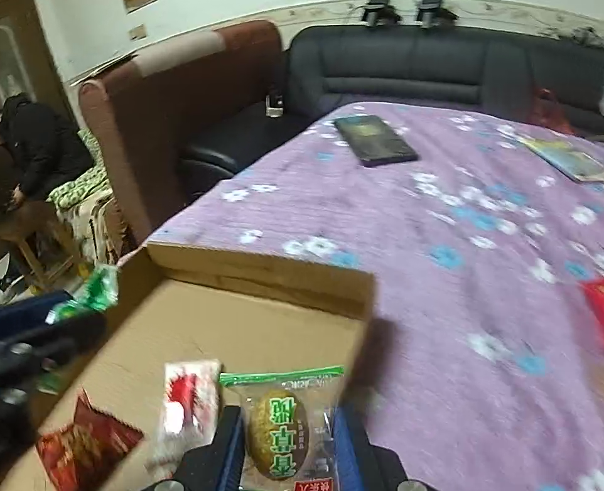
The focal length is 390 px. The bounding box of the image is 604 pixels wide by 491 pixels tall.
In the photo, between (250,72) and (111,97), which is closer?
(111,97)

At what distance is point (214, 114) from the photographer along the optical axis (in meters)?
1.46

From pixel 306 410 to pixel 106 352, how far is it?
21.6cm

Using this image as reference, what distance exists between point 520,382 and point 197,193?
1.33 metres

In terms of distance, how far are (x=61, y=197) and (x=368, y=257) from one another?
5.788 ft

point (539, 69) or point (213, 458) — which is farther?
point (539, 69)

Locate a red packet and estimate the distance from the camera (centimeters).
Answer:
[86,444], 17.3 centimeters

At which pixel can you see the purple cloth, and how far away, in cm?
(451, 274), 27.9 cm

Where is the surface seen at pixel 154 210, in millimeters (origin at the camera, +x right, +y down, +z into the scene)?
(-536, -142, 1349)

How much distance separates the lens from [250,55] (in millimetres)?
1554

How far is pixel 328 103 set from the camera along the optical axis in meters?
1.48

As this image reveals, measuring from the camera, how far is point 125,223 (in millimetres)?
1425

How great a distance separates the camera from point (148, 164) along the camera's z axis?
1.27 metres

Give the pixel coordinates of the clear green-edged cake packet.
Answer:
[284,437]

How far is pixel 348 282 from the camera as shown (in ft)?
0.81

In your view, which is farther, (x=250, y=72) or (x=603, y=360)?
(x=250, y=72)

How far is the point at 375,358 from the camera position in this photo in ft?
0.76

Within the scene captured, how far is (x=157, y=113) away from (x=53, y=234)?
0.95 meters

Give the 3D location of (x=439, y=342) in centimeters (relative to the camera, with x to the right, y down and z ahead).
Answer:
(8.9, 6.0, 23.2)

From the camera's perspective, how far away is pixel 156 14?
6.367 feet
